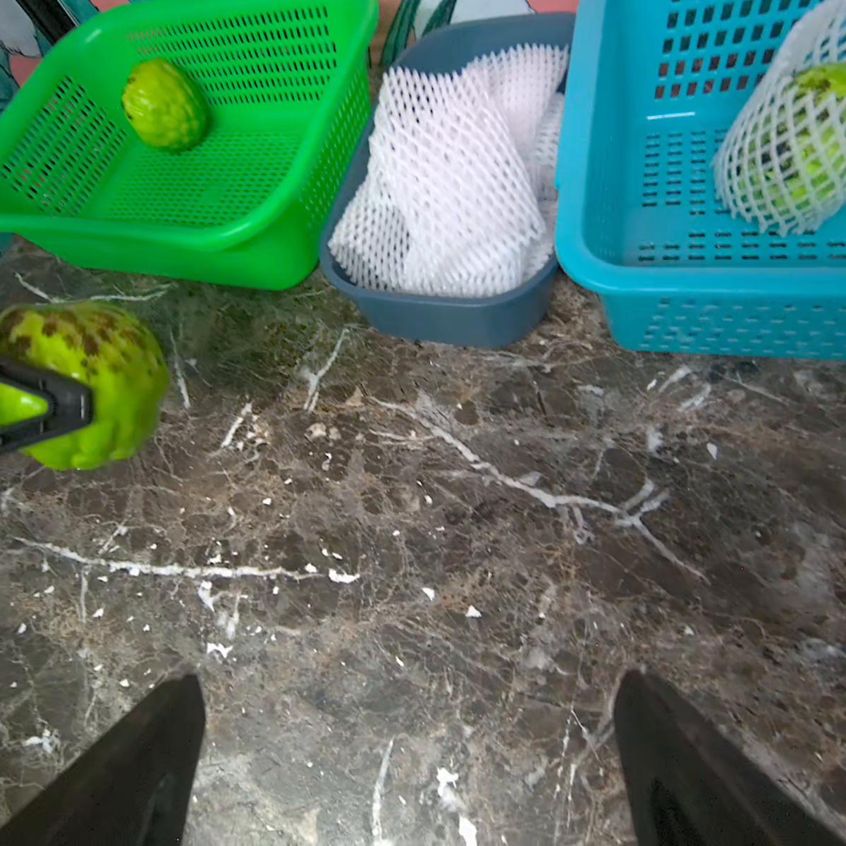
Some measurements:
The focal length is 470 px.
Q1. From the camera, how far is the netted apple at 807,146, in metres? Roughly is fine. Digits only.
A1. 0.26

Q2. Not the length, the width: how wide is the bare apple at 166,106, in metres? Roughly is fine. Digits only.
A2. 0.08

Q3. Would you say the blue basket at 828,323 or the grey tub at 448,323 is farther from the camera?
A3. grey tub

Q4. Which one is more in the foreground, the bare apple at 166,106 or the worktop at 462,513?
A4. worktop

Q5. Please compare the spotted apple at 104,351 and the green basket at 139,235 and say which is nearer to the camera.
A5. spotted apple

